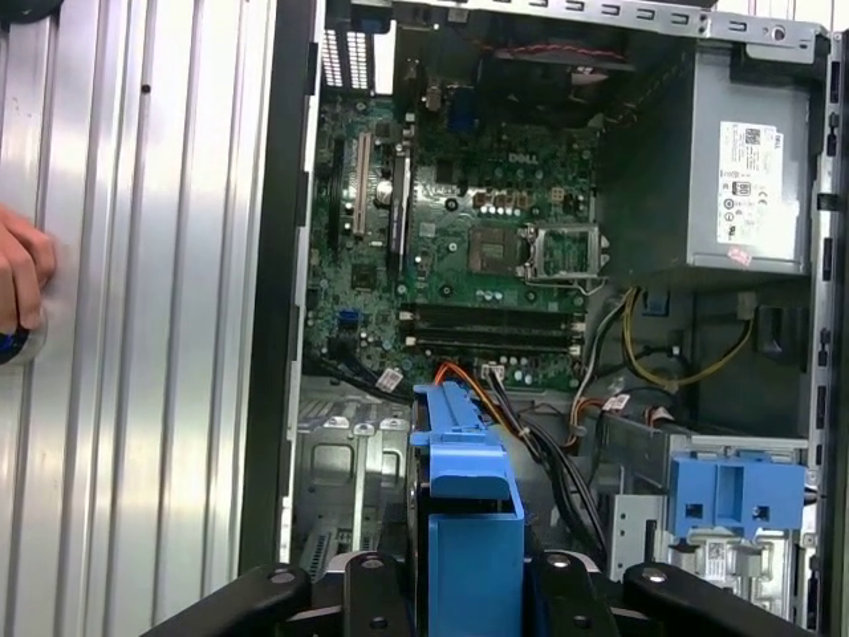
<question>Compute the real length of the white sticker at x=750, y=146. Answer in inches. Say it as you would aloud.</question>
<answer>Three inches.</answer>
